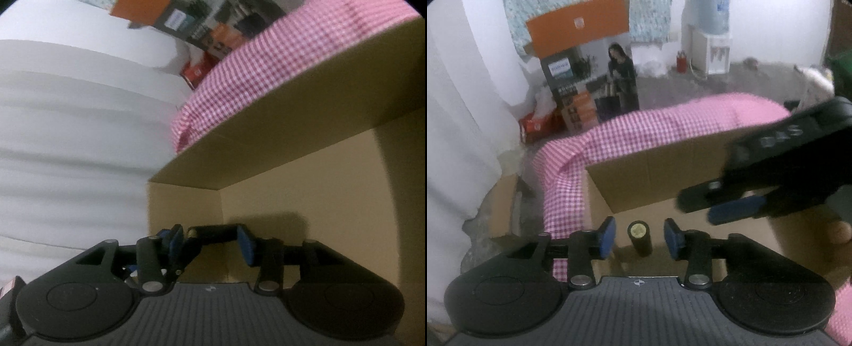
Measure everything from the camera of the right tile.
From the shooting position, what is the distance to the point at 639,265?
8.88 inches

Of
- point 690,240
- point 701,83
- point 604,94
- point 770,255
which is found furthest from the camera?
point 701,83

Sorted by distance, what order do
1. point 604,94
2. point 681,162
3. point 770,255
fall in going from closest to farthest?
point 770,255 → point 681,162 → point 604,94

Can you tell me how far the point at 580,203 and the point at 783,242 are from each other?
30.5cm

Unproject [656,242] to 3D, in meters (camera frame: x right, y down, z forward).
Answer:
(0.020, 0.082, 0.245)

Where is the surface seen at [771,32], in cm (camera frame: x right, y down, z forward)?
(127.3, -140.6, 125.0)

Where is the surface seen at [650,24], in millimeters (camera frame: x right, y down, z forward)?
(68, -1132, 1164)

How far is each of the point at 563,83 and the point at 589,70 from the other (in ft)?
0.439

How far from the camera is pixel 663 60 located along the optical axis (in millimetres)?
1426

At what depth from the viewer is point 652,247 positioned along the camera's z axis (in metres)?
0.227

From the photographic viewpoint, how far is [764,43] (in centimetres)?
134.4

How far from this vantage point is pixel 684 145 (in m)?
0.223

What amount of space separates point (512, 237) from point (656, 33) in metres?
1.572

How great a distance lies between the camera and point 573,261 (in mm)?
75

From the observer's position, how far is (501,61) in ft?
2.690

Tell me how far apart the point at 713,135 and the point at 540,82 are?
60.48 inches

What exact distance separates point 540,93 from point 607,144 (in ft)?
3.968

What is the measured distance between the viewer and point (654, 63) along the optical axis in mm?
1380

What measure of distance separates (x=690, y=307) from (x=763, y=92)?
1.636 m

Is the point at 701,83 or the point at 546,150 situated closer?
the point at 546,150

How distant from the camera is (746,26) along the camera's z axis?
3.948ft

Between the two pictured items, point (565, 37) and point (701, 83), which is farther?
point (701, 83)
